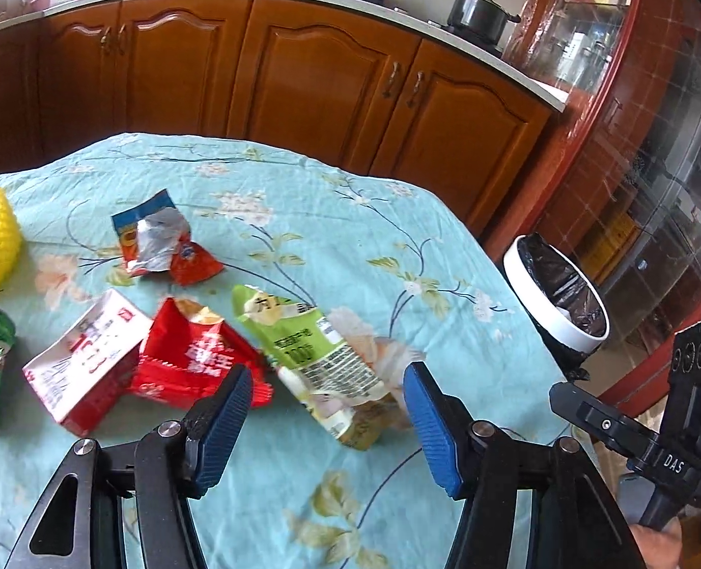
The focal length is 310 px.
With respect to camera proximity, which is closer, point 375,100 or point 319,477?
point 319,477

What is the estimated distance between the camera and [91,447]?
55 mm

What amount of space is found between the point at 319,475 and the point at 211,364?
0.291 ft

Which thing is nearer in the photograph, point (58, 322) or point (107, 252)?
point (58, 322)

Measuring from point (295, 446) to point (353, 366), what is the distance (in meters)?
0.058

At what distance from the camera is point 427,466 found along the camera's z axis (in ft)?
0.581

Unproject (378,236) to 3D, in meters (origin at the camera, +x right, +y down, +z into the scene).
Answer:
(0.031, -0.052, 0.343)

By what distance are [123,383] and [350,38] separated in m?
0.861

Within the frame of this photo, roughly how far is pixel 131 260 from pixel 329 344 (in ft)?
0.526

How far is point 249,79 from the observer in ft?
2.321

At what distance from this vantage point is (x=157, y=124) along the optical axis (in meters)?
0.778

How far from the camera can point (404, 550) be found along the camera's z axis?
0.134 m

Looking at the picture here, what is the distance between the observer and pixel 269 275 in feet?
0.828

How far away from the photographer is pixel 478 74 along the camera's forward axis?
671 millimetres

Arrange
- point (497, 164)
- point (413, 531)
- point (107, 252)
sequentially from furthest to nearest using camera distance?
point (497, 164), point (107, 252), point (413, 531)

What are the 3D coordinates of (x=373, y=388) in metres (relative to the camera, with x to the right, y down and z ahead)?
(0.014, 0.058, 0.171)

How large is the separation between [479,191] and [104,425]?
1.060 metres

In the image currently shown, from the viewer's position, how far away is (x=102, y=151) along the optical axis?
15.71 inches

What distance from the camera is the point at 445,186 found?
936 millimetres

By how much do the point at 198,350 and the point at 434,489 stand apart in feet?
0.560

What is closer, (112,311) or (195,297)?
(112,311)

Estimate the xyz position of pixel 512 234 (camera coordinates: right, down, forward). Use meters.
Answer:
(0.535, -0.162, 0.927)

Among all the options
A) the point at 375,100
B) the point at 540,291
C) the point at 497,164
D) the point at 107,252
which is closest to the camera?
the point at 107,252
